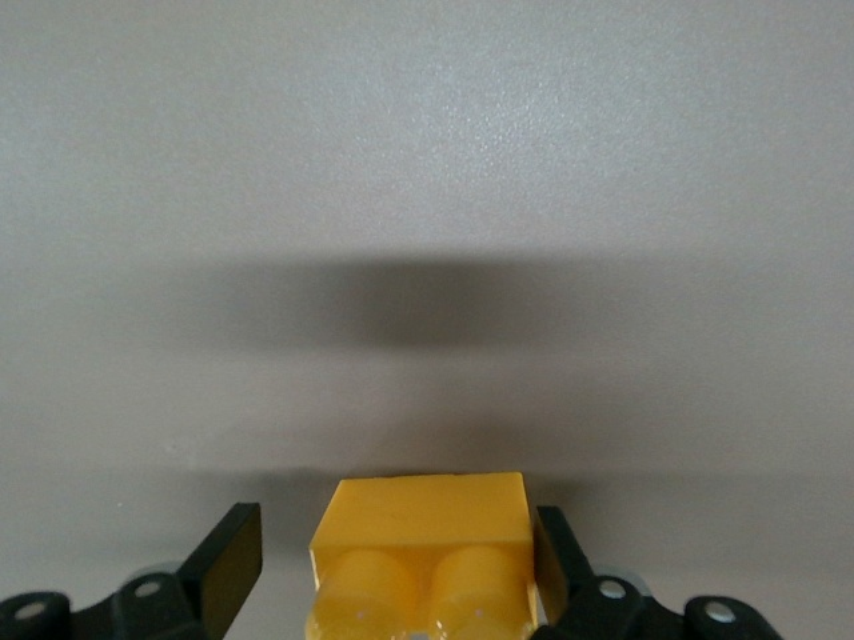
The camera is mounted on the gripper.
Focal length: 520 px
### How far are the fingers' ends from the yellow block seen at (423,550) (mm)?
approx 25 mm

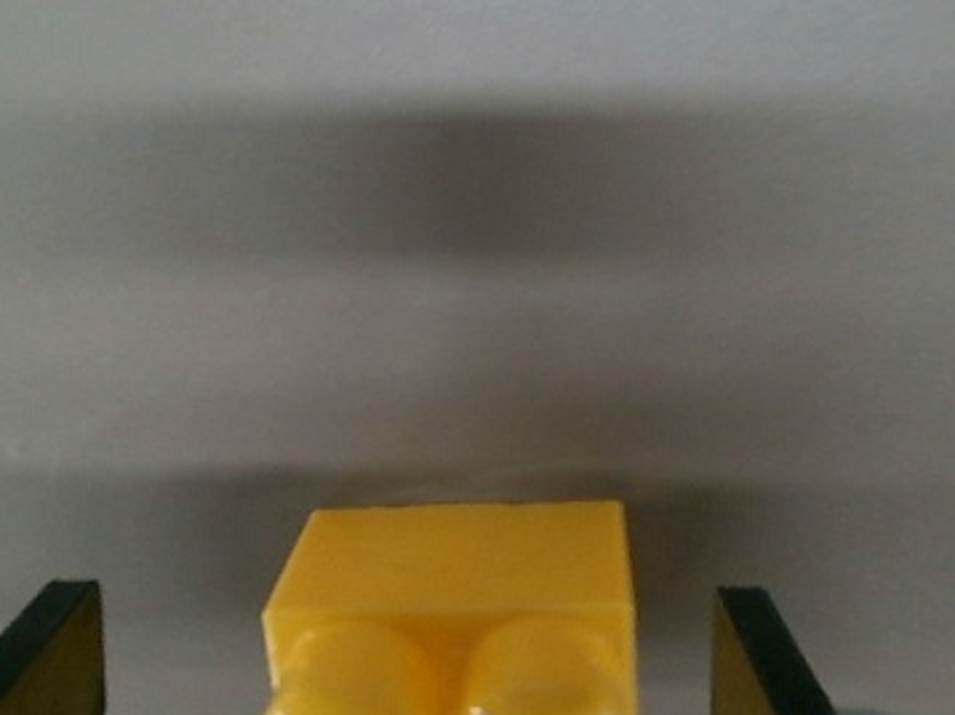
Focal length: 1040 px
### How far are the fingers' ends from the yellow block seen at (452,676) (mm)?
approx 16 mm

